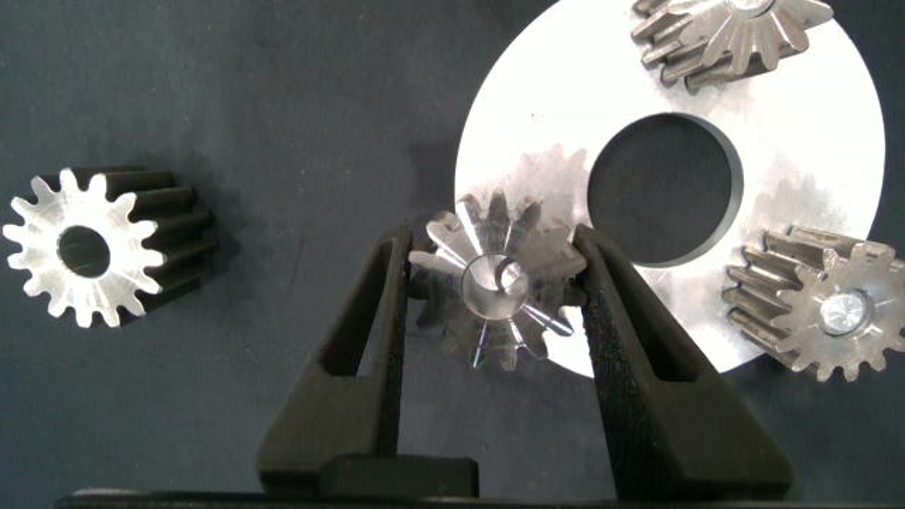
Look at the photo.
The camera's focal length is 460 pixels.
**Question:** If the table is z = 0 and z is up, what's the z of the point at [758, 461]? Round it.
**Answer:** 0.10 m

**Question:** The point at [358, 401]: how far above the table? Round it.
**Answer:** 0.10 m

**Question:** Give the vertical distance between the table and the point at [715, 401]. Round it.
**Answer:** 0.09 m

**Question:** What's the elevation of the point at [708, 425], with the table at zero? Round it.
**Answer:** 0.10 m

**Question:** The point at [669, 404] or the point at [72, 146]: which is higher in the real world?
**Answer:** The point at [669, 404]

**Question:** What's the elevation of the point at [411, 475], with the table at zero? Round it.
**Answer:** 0.11 m

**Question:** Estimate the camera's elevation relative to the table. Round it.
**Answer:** 0.16 m

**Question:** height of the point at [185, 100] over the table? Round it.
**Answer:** 0.00 m

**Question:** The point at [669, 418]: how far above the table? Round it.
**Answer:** 0.10 m

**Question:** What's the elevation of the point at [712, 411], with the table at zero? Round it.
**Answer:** 0.09 m

